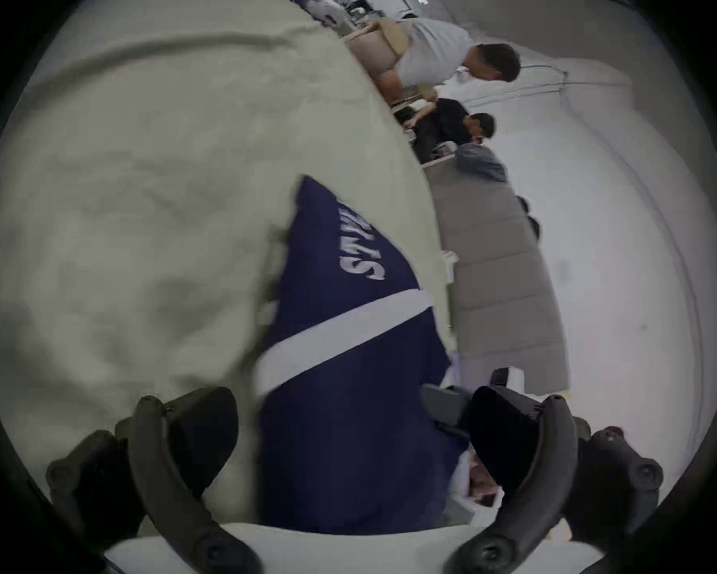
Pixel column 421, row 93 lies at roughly 85.5 cm from the camera.
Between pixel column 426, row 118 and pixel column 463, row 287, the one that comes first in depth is pixel column 463, row 287.
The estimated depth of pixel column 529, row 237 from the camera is 65.5 cm.
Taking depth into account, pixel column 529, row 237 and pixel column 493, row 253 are 15.7 cm apart.
